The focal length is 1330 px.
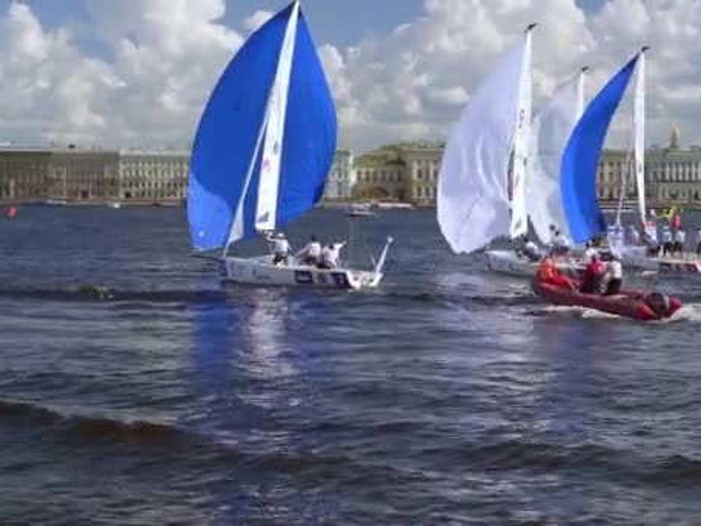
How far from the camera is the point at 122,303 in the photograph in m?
26.7

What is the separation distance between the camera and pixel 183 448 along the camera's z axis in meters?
12.9

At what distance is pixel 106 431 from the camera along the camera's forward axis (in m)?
13.5

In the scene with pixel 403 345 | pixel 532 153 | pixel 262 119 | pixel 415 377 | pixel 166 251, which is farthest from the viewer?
pixel 166 251

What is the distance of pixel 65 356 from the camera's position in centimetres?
1875

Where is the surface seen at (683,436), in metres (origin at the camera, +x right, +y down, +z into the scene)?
(3.33, 1.73, 13.25)

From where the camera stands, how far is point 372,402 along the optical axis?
49.8ft

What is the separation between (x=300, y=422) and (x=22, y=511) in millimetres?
3832

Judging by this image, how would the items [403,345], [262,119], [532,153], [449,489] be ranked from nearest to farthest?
1. [449,489]
2. [403,345]
3. [262,119]
4. [532,153]

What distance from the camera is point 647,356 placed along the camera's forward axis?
61.2 ft

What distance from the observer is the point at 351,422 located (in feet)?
46.0

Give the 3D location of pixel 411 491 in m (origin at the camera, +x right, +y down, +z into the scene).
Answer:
(0.52, 1.95, 11.35)

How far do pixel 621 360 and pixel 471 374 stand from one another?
7.97 feet

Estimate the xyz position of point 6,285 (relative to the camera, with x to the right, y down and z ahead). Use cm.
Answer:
(-800, 52, 3125)

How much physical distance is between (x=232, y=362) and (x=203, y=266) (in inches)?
833

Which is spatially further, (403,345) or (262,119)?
(262,119)

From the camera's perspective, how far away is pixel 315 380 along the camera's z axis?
16564 mm

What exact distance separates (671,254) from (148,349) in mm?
20658

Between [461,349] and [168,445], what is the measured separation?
24.0ft

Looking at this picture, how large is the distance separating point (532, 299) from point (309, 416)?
523 inches

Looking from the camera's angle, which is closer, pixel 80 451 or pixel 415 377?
pixel 80 451

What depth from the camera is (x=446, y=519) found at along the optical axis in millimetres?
10523

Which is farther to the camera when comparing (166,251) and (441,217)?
(166,251)
